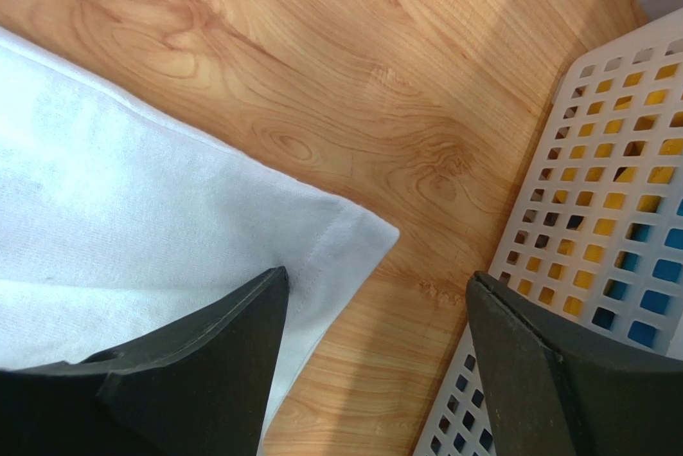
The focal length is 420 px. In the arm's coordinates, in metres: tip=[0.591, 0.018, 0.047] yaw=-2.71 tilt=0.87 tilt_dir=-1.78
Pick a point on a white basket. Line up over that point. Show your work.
White basket: at (649, 91)
Where the gripper would land: (346, 264)
Gap right in the picture ~ 0.099 m
Gap up in the picture ~ 0.066 m
Picture right, in the arm's axes = (cos(yaw), sin(yaw)) = (cos(-2.71), sin(-2.71)) = (-0.908, -0.418)
Picture up, in the arm's axes = (-sin(yaw), cos(yaw)) = (0.418, -0.908)
Move = gap right * picture right + gap up * picture up = 0.099 * (-0.908, -0.418) + 0.066 * (0.418, -0.908) = (-0.062, -0.101) m
New position = tip + move = (0.591, 0.018) + (-0.062, -0.101) = (0.529, -0.083) m
Length of the move = sqrt((-0.062)**2 + (-0.101)**2) = 0.119 m
Lined up already (within 0.02 m)? 0.119 >= 0.02, so no
